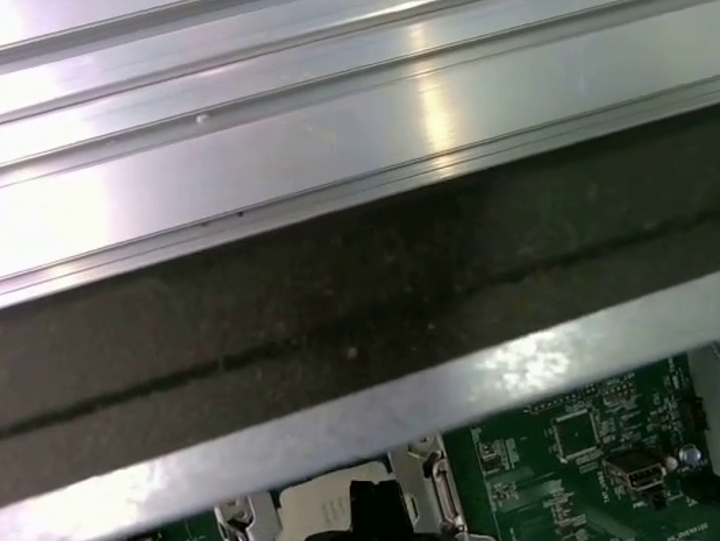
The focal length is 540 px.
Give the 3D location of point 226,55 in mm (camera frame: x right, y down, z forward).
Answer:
(-49, -80, 198)

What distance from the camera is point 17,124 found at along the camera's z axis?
188 mm

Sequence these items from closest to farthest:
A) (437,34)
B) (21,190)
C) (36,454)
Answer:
(36,454), (21,190), (437,34)

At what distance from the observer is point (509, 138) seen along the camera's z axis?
216 millimetres

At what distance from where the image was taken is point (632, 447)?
0.21 metres

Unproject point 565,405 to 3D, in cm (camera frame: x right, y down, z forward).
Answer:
(7.7, 5.1, 20.4)

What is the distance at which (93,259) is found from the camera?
0.19m

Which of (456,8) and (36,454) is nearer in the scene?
(36,454)

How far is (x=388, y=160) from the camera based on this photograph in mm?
208

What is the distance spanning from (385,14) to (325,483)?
173mm

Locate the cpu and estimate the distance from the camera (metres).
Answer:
(316,499), 0.182 metres

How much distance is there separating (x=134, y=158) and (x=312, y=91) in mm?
70

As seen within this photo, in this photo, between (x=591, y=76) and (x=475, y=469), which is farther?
(x=591, y=76)

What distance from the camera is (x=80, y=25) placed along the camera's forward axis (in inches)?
7.47

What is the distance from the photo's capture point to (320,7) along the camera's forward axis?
203 millimetres

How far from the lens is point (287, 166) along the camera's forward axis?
20.3cm

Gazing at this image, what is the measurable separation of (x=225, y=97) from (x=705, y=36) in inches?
7.69

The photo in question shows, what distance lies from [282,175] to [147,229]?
0.05m
